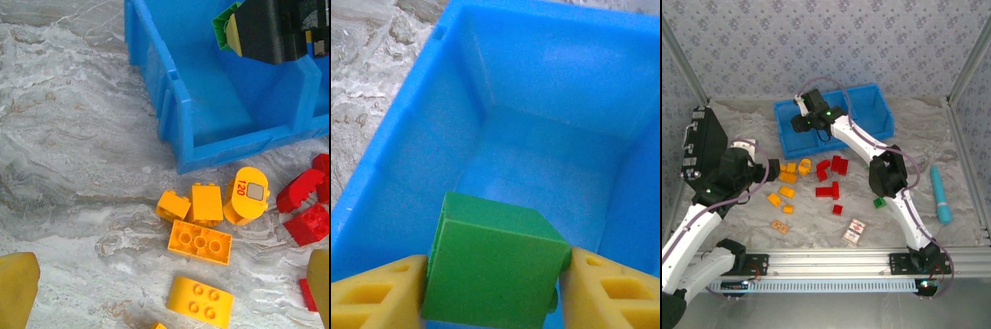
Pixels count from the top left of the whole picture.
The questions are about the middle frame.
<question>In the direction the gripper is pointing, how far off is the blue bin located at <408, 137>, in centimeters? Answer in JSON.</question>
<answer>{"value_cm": 7.6}</answer>
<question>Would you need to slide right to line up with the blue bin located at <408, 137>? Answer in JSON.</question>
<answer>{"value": false}</answer>
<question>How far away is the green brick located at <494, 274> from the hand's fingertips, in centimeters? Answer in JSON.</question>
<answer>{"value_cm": 1.6}</answer>
